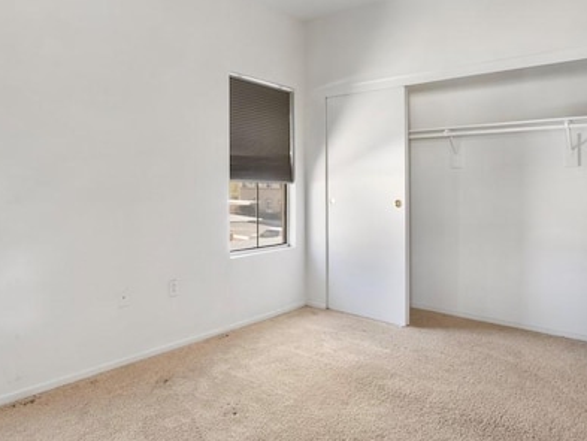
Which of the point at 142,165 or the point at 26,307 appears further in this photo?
the point at 142,165

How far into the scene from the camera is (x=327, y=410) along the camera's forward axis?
2.55m

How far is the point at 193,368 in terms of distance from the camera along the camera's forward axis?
2.97 metres

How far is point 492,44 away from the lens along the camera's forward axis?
3.46 metres

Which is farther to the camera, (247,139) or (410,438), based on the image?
(247,139)

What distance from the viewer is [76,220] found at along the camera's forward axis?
261 centimetres

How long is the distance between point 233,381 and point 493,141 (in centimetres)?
292

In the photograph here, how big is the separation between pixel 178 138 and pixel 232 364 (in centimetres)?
161

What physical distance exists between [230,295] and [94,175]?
1.53 m

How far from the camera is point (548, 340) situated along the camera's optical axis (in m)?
3.80

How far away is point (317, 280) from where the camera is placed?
4.50 meters

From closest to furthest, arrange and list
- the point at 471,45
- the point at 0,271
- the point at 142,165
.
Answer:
1. the point at 0,271
2. the point at 142,165
3. the point at 471,45

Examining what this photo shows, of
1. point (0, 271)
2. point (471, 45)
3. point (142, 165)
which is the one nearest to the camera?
point (0, 271)

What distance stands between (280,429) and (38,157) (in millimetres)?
1952

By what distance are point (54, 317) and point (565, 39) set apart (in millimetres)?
3750

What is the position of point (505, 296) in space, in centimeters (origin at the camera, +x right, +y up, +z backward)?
(176, -63, -412)

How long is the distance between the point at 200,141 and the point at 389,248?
6.13 feet

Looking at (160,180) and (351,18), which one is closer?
(160,180)

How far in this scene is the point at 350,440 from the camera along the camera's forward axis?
2.27 m

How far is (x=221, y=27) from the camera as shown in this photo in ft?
11.4

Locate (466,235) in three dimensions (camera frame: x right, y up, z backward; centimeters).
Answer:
(151, -12, -425)

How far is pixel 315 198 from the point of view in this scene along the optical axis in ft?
14.5

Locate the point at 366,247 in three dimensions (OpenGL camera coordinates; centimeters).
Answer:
(63, -23, -418)
